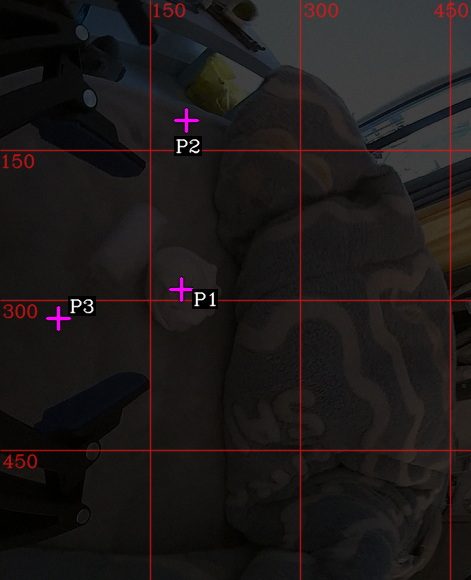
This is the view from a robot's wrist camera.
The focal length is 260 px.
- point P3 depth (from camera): 5.4 in
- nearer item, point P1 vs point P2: Point P1
